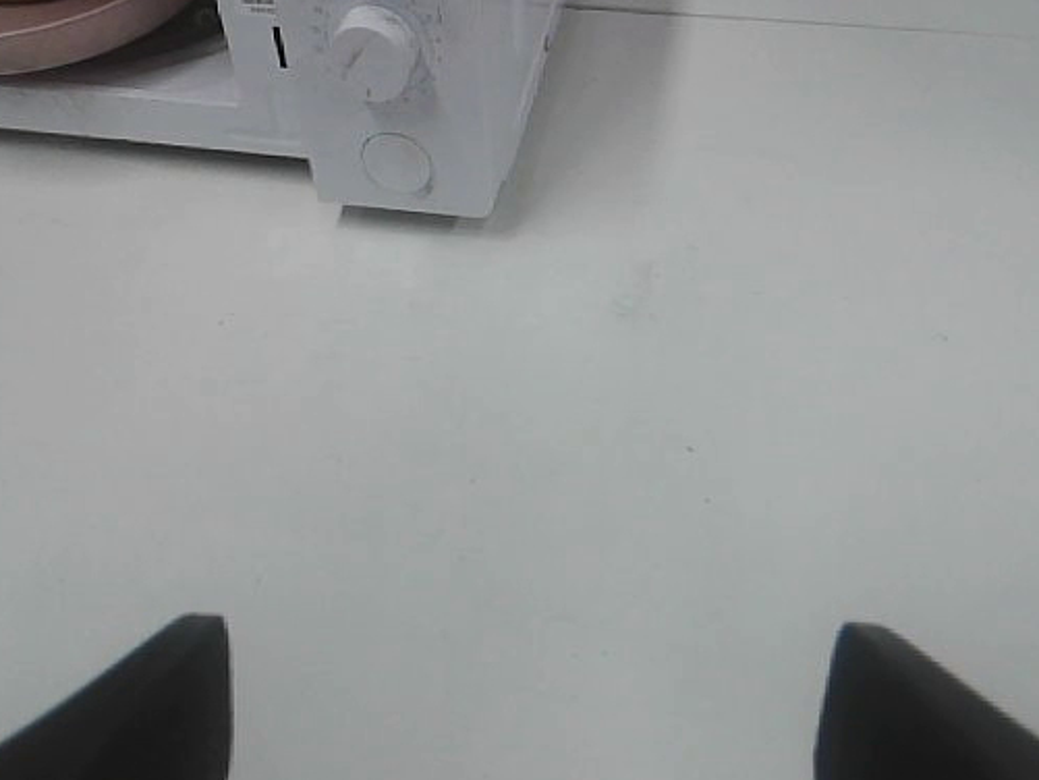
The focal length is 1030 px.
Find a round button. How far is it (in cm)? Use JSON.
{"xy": [374, 46], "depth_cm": 43.9}
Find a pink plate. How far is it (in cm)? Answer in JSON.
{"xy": [27, 42], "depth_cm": 53.2}
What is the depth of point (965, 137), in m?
0.58
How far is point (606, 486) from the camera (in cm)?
43.3
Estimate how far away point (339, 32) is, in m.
0.44
